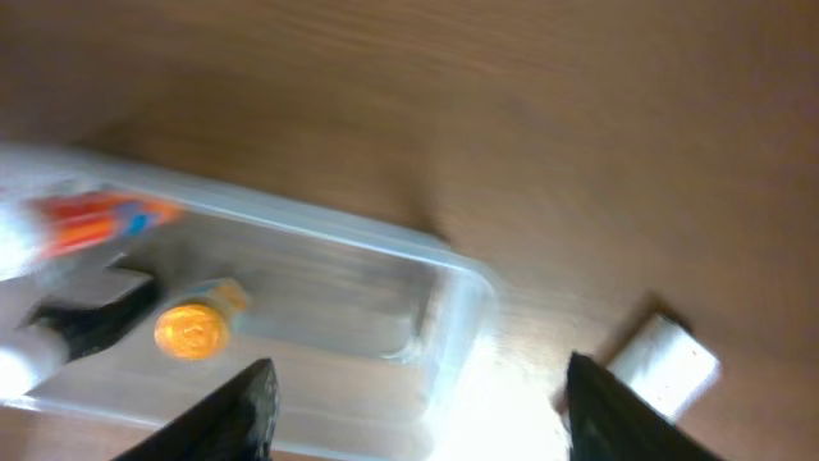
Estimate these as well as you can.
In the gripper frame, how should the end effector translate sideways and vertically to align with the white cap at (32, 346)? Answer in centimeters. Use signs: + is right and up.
(-18.9, -6.9)
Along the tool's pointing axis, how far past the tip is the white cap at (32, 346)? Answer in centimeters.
9.1
